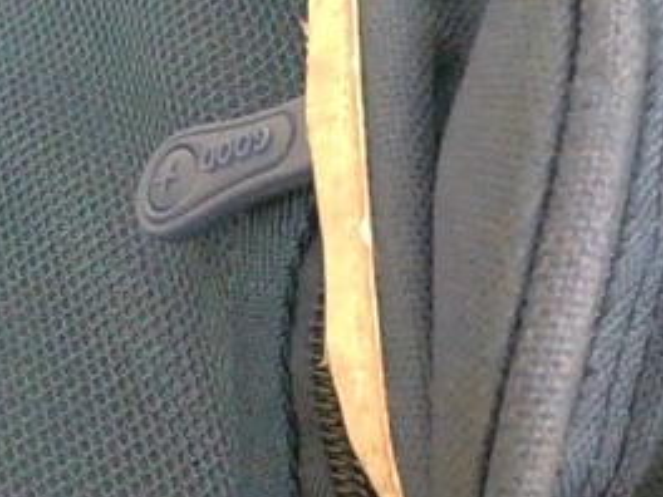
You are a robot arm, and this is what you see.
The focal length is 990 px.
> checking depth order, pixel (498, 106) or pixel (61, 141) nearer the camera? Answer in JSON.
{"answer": "pixel (498, 106)"}
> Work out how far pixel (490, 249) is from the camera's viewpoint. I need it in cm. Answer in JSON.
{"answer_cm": 7.6}
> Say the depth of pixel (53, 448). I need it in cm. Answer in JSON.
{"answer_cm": 12.0}
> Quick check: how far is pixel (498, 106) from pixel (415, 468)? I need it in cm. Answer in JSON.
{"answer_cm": 3.3}
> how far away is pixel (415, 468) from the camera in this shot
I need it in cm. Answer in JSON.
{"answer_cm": 8.7}
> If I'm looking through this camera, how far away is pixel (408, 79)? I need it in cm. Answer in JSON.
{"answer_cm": 9.7}
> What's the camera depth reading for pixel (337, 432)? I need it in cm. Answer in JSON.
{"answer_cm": 10.3}
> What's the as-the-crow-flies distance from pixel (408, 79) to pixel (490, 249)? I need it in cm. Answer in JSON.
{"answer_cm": 2.7}
